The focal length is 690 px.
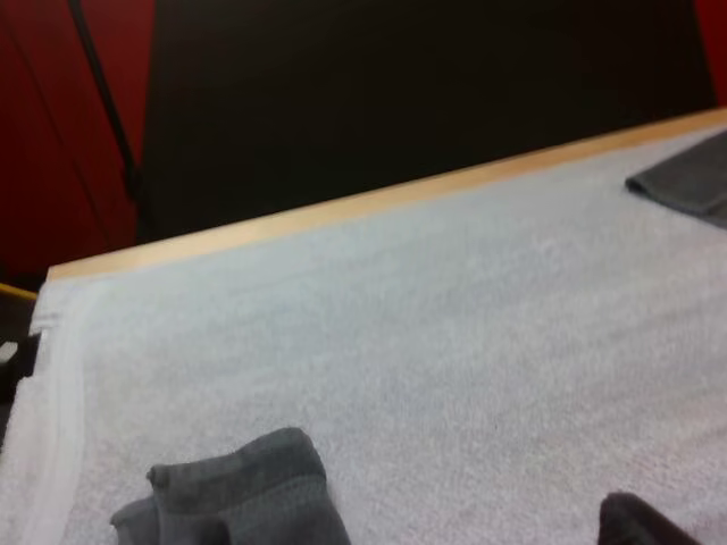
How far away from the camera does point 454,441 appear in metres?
0.530

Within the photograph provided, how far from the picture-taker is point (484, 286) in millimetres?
681

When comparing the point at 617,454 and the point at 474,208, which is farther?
the point at 474,208

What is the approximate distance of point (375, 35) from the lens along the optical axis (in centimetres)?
89.3

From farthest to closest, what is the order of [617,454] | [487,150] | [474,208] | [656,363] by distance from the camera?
1. [487,150]
2. [474,208]
3. [656,363]
4. [617,454]

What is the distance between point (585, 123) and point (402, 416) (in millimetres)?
604

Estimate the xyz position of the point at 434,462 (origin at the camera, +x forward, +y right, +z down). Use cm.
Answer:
(51.6, 4.2, 13.3)

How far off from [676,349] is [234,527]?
37.1 centimetres

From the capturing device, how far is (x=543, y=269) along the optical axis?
0.687 metres

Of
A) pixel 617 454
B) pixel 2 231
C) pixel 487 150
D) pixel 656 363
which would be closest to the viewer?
pixel 617 454

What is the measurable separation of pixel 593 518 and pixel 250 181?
2.214ft

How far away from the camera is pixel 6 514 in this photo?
1.693 feet

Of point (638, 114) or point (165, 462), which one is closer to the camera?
point (165, 462)

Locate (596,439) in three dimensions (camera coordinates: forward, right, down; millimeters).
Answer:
(508, 160, 113)

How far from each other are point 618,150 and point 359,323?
0.413 metres

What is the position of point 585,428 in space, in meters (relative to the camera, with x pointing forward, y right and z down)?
(0.518, 0.154, 0.107)

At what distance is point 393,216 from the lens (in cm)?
80.3

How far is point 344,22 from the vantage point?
0.880 metres

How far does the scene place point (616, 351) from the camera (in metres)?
0.580

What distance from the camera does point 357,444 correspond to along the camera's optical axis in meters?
0.538

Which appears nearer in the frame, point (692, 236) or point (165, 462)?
point (165, 462)

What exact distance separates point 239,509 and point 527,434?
0.713ft

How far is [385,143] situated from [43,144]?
83.5 cm
